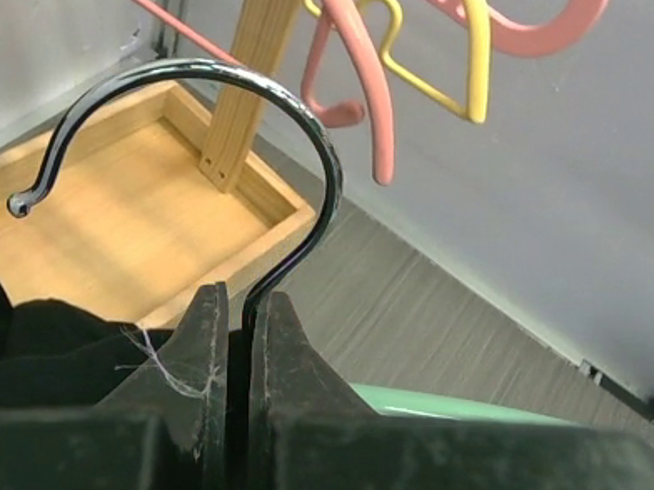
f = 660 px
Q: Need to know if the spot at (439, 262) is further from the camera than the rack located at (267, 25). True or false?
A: true
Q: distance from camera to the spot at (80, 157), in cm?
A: 67.1
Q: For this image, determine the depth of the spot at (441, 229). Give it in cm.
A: 79.5
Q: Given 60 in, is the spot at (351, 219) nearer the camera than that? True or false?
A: true
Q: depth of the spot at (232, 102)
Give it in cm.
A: 61.4
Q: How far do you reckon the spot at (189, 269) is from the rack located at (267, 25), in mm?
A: 246
